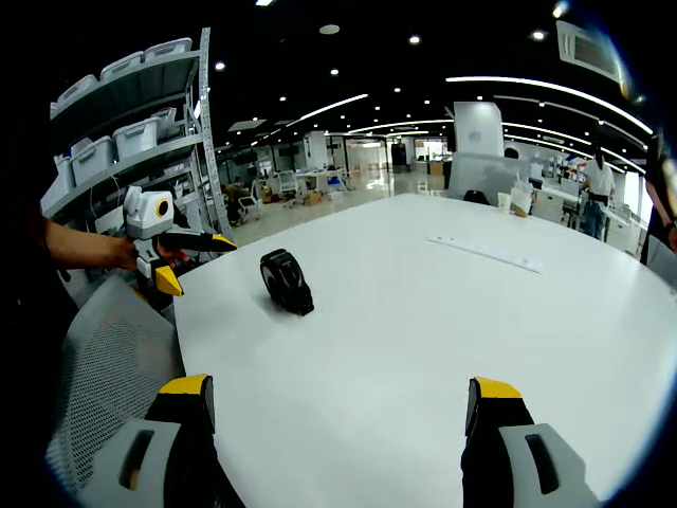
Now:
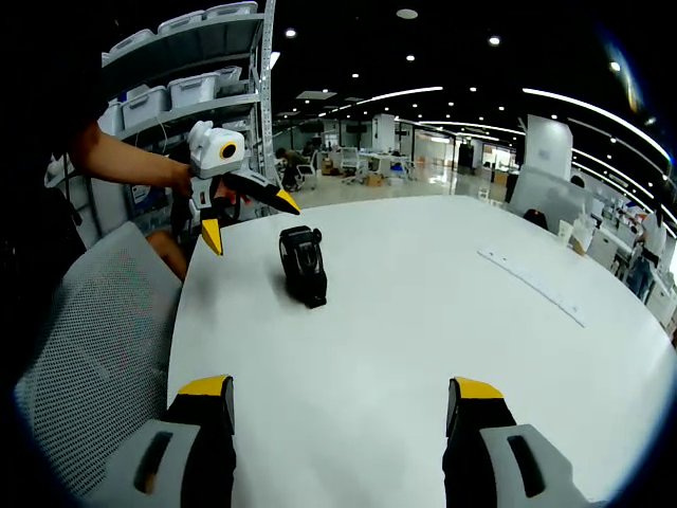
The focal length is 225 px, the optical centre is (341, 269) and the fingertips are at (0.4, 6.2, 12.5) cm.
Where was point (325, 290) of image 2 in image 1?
[311, 298]
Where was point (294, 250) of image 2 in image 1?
[279, 269]
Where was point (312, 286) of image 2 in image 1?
[299, 297]
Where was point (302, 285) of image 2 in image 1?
[290, 298]
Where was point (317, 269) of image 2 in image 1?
[300, 282]
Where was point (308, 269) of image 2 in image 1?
[293, 283]
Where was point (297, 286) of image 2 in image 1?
[286, 300]
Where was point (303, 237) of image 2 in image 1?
[282, 258]
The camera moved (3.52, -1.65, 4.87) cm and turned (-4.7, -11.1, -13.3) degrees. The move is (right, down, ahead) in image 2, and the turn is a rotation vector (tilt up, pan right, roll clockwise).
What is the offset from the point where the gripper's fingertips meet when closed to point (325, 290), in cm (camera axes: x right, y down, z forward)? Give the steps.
Match in image 1: (311, 298)
Lens distortion: small
Without the rotation = (311, 298) rotated by (4.7, 11.1, 13.3) degrees = (351, 277)
Disparity in x = 351 - 325 = 26 px
Pixels from centre = 351 - 341 = 10 px
Depth = (focal length * move right - pixels from centre * move ahead) / disparity = (225 * 3.52 - 10 * 4.87) / 26 = (792 - 48.7) / 26 = 743.3 / 26 = 28.6 cm
Right of the camera = (x - centre x) * depth / focal length = (325 - 341) * 28.6 / 225 = -2.0 cm
Down from the camera = (y - centre y) * depth / focal length = (290 - 269) * 28.6 / 225 = 2.7 cm
From the fingertips = (right, down, depth) - fingertips = (-2.0, 2.7, 28.6) - (0.4, 6.2, 12.5) = (-2.4, -3.5, 16.1) cm
If I closed now, would that point be between the fingertips? no
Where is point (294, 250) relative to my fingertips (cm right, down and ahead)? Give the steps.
Match in image 1: (279, 269)
Lens distortion: small
Without the rotation = (279, 269) rotated by (4.7, 11.1, 13.3) degrees = (327, 242)
Disparity in x = 327 - 294 = 33 px
Pixels from centre = 327 - 341 = -14 px
Depth = (focal length * move right - pixels from centre * move ahead) / disparity = (225 * 3.52 - (-14) * 4.87) / 33 = (792 - (-68.18)) / 33 = 860.18 / 33 = 26.1 cm
Right of the camera ≈ -5.6 cm
Down from the camera ≈ -2.3 cm
From the fingertips = (right, down, depth) - fingertips = (-5.6, -2.3, 26.1) - (0.4, 6.2, 12.5) = (-6.0, -8.5, 13.6) cm
If I closed now, would that point be between the fingertips? no
